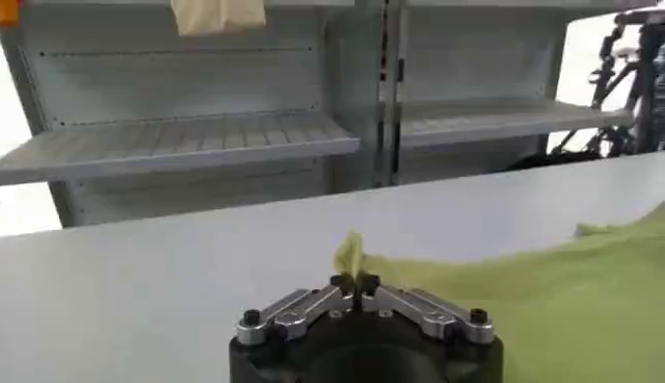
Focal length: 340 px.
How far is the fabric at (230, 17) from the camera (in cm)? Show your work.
True size ≈ 18.6 cm
Edge pixels: (176, 17), (265, 17)
Apparent size = 265 − 176 = 89 px
Distance from the camera = focal length × true size ÷ apparent size = 340 × 18.6 ÷ 89 = 71.1 cm
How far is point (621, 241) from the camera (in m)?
0.307
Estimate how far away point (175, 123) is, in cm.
110.2
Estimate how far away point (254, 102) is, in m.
1.181
